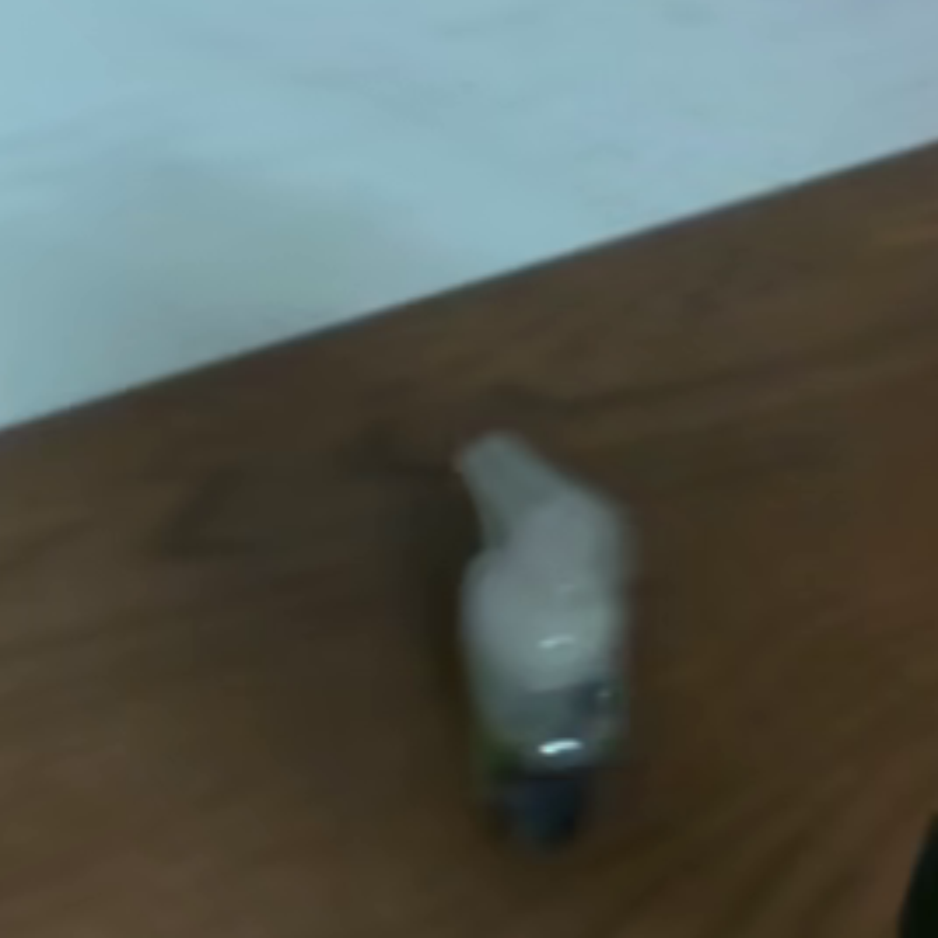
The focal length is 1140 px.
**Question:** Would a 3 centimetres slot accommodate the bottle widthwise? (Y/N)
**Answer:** N

